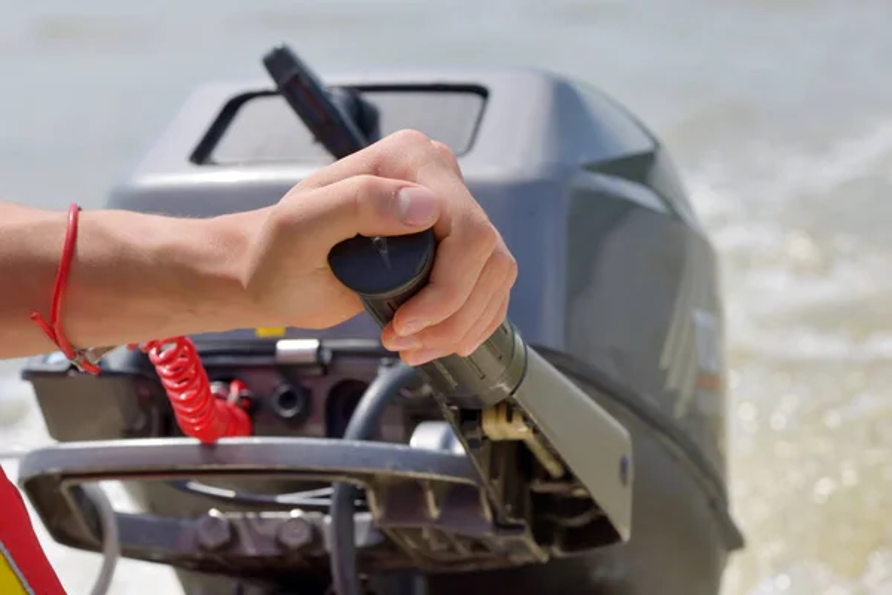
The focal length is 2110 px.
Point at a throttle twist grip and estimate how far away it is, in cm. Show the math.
Location: (402, 283)
Edge pixels: (351, 238), (509, 396)
Apparent span = √((509 - 351)² + (396 - 238)²) = 223 px
Real span ≈ 9.2 cm
Distance from the camera = focal length · real span / apparent span = 2110 · 9.2 / 223 = 87.0 cm
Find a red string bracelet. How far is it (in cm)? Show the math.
Location: (60, 299)
Edge pixels: (72, 203), (72, 363)
Apparent span = 363 - 203 = 160 px
Real span ≈ 7.1 cm
Distance from the camera = focal length · real span / apparent span = 2110 · 7.1 / 160 = 93.6 cm
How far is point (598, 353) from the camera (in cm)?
133.3
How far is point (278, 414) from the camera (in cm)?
131.3
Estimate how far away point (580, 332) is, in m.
1.315
